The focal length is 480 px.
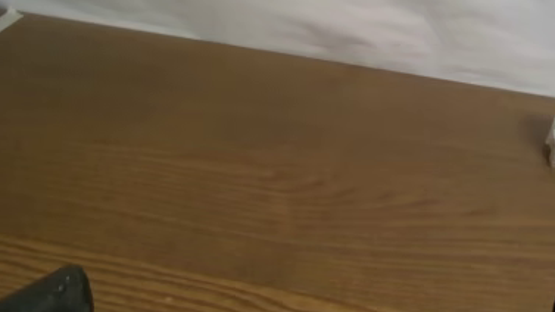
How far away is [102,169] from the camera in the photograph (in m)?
0.41

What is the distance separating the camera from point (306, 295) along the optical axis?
0.31 m

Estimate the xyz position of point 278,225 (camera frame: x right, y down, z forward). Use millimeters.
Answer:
(2, 52, 364)

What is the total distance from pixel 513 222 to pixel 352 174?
0.14 meters

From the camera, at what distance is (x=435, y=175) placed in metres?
0.42

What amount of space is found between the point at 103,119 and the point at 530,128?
1.471 ft

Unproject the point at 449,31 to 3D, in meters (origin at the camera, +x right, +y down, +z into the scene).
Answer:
(0.216, -0.155, 0.569)

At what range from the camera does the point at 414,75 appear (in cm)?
60.0

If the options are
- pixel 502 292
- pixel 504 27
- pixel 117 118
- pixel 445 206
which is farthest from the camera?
pixel 504 27

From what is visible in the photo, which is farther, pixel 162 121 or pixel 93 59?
pixel 93 59

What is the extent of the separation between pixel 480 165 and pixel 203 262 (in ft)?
0.90

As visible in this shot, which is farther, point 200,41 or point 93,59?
point 200,41

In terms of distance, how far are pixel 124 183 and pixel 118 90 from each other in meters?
0.16

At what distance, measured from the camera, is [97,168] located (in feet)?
1.34

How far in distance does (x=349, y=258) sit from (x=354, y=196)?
0.226 feet

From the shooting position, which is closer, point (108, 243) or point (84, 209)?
point (108, 243)

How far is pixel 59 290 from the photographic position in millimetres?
94

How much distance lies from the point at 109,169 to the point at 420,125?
1.005ft

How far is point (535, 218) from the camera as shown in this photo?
38.3cm

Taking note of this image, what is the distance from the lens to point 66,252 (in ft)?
1.10

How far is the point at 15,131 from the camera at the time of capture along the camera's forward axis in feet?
1.47

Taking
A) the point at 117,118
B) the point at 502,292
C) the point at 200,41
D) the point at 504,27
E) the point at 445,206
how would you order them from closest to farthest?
the point at 502,292, the point at 445,206, the point at 117,118, the point at 504,27, the point at 200,41

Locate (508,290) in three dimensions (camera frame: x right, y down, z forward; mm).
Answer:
(160, 93, 321)
